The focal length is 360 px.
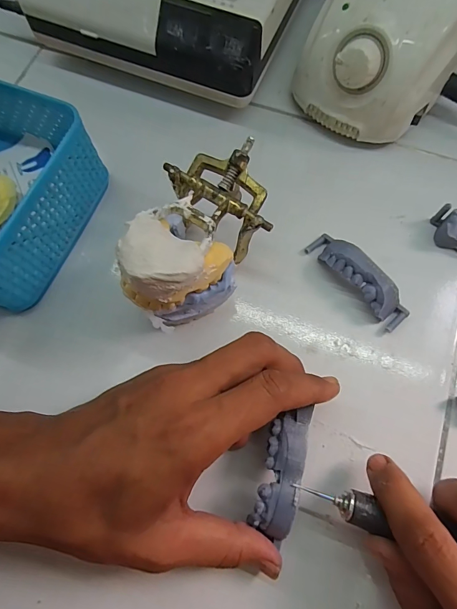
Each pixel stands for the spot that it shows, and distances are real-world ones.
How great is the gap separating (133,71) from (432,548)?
36.5 centimetres

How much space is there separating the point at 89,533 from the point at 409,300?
9.31 inches

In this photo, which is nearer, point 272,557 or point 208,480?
point 272,557

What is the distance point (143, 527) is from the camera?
0.545 feet

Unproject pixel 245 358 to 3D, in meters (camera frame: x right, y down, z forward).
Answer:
(0.009, 0.028, 0.191)

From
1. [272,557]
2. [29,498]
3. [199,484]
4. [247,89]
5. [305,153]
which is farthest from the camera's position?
[305,153]

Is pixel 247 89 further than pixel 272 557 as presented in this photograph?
Yes

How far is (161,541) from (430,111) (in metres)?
0.366

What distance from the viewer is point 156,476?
161mm

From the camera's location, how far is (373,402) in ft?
0.762

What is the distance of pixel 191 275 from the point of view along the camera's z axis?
0.604ft

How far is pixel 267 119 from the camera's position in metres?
0.305

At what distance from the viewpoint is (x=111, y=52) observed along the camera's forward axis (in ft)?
0.920

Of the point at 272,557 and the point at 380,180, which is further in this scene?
the point at 380,180

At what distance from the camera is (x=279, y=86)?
1.016ft

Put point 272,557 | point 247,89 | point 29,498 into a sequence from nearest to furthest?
point 29,498 → point 272,557 → point 247,89

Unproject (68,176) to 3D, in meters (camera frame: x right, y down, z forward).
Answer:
(-0.105, -0.084, 0.236)

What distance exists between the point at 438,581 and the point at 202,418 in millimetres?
121

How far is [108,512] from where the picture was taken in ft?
0.527

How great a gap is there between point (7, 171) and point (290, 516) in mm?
306

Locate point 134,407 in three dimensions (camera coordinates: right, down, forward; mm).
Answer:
(-45, 50, 175)

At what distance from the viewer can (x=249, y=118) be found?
1.002 ft

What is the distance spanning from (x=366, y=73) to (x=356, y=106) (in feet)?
0.089
